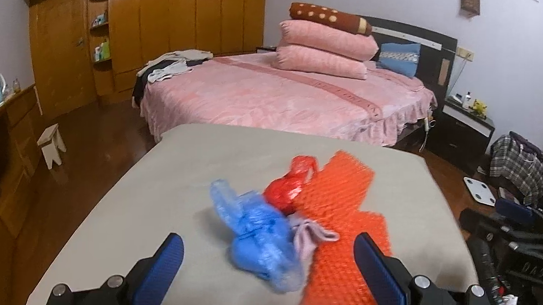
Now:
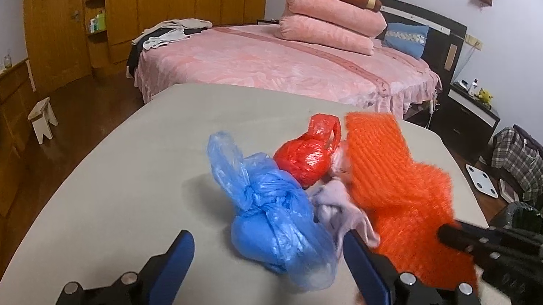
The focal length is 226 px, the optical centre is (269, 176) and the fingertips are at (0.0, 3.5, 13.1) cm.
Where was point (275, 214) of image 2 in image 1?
[261, 237]
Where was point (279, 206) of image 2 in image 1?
[265, 231]
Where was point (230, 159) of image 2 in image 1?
[227, 198]
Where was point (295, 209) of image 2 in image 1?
[276, 233]
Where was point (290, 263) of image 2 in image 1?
[272, 271]
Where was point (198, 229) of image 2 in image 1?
[206, 247]
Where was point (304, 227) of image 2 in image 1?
[282, 245]
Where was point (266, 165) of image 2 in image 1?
[255, 200]
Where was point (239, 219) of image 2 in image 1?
[236, 241]
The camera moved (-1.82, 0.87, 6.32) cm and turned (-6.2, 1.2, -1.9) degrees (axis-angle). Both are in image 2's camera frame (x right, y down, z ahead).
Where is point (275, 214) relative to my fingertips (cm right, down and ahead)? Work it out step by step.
Match in image 1: (261, 237)
Lens distortion: small
With the camera's turn undone = (261, 237) rotated by (6.2, -1.2, 1.9) degrees = (255, 211)
Parallax in x = 255 - 275 = -20 px
Pixels from centre = 255 - 269 = -14 px
Depth = (focal length * move right - pixels from centre * move ahead) / parallax = (226 * (-1.82) - (-14) * 6.32) / (-20) = (-411.32 - (-88.48)) / (-20) = -322.84 / (-20) = 16.1 cm
Right of the camera = (x - centre x) * depth / focal length = (275 - 269) * 16.1 / 226 = 0.4 cm
Down from the camera = (y - centre y) * depth / focal length = (214 - 176) * 16.1 / 226 = 2.7 cm
Offset = (right, down, depth) - fingertips = (0.4, 2.7, 16.1) - (0.0, 3.5, 13.1) = (0.4, -0.8, 3.0) cm
Would closing now pinch that exact spot? no
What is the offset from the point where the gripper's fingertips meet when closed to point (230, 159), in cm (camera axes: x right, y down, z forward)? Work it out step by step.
Match in image 1: (227, 198)
Lens distortion: small
With the camera's turn undone = (227, 198) rotated by (6.2, -1.2, 1.9) degrees = (222, 172)
Parallax in y = 172 - 159 = 13 px
Pixels from centre = 172 - 176 = -4 px
Depth = (focal length * move down - pixels from centre * move ahead) / parallax = (226 * 0.87 - (-4) * 6.32) / 13 = (196.62 - (-25.28)) / 13 = 221.9 / 13 = 17.1 cm
Right of the camera = (x - centre x) * depth / focal length = (230 - 269) * 17.1 / 226 = -3.0 cm
Down from the camera = (y - centre y) * depth / focal length = (159 - 176) * 17.1 / 226 = -1.3 cm
Offset = (right, down, depth) - fingertips = (-3.0, -1.3, 17.1) - (0.0, 3.5, 13.1) = (-3.0, -4.8, 4.0) cm
Would closing now pinch that exact spot? no
